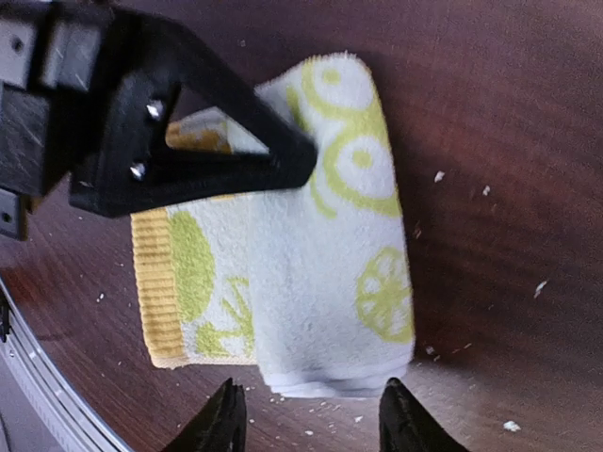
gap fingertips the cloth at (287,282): 42mm.
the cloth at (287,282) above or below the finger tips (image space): Above.
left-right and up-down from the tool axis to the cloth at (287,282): 9mm left and 20mm up.
